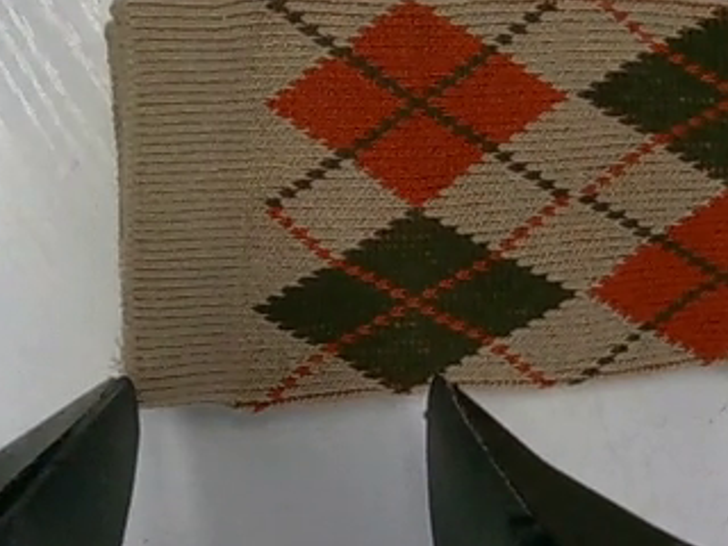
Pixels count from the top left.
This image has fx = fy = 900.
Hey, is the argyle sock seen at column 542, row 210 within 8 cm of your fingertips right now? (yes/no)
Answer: Yes
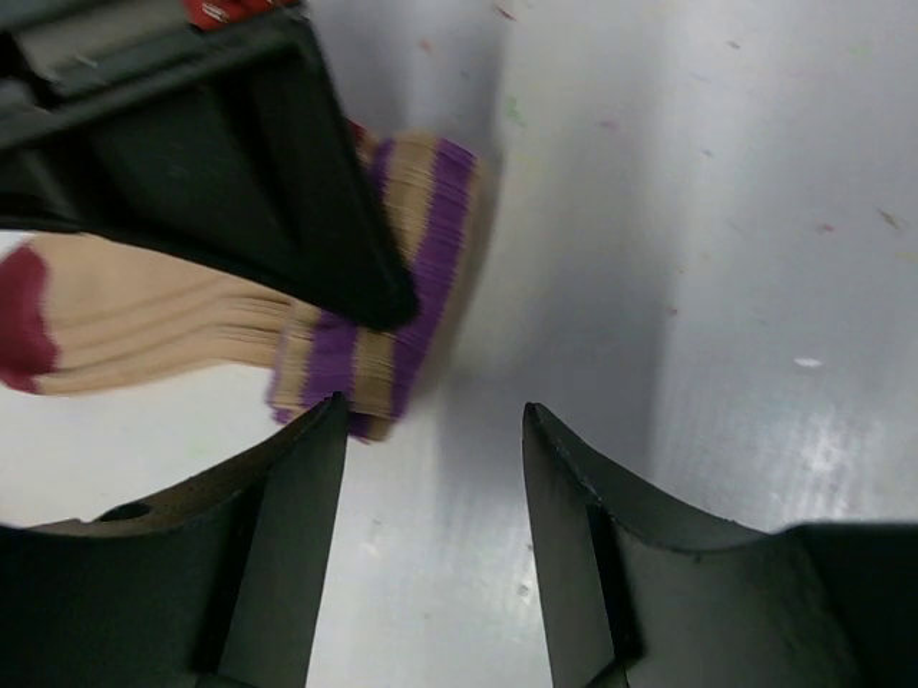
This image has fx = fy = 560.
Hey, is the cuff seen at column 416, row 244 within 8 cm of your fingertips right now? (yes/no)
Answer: Yes
